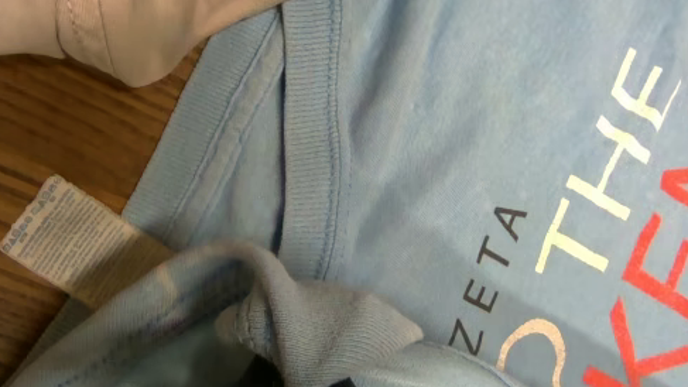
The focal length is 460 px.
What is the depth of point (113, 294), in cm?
13.9
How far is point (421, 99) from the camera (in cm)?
16.1
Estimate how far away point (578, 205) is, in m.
0.180
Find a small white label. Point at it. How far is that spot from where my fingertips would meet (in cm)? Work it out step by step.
Where the fingertips would meet: pixel (295, 369), depth ≈ 9.5 cm
Small white label: pixel (69, 240), depth ≈ 13.5 cm
Forward = object depth - fingertip depth = 13.5 - 9.5 = 4.0 cm
Right of the fingertips ≈ -6.7 cm
Down from the fingertips ≈ -2.4 cm
Distance = √(forward² + right² + down²) = √(4.0² + (-6.7)² + (-2.4)²) = 8.2 cm
